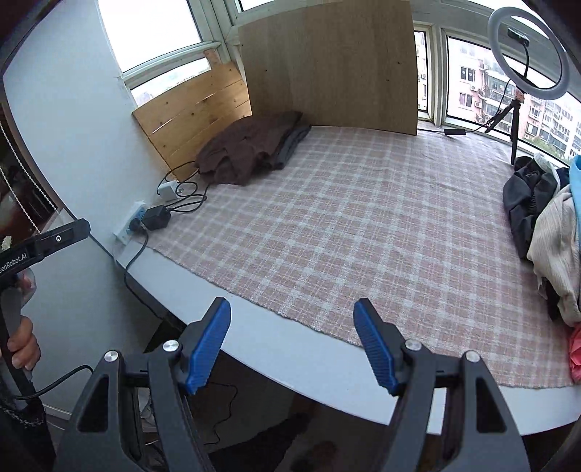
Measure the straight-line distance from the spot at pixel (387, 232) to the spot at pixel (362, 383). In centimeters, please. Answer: About 22.8 centimeters.
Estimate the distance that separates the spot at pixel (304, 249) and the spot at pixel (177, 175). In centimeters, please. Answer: About 48.1 centimeters.
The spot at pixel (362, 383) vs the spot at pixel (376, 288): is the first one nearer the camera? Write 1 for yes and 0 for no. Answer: 1
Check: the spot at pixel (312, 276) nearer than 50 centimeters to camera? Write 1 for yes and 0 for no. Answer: 1
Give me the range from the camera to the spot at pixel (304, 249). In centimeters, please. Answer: About 35.1 centimeters.
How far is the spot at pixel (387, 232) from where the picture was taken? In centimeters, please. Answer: About 33.4 centimeters.
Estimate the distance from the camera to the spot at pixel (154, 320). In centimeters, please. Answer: About 63.4 centimeters.
